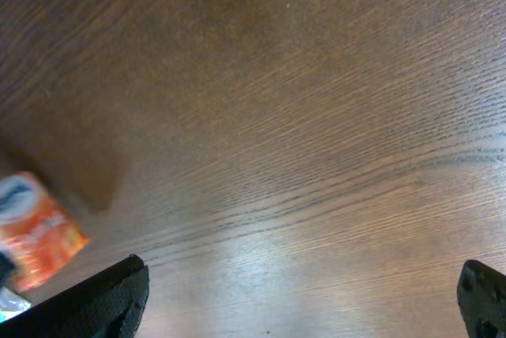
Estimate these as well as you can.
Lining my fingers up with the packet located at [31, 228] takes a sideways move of 0.20 metres to the left.
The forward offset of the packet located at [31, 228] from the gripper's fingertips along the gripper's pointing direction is 0.12 metres.
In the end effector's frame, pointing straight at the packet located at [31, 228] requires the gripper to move down.
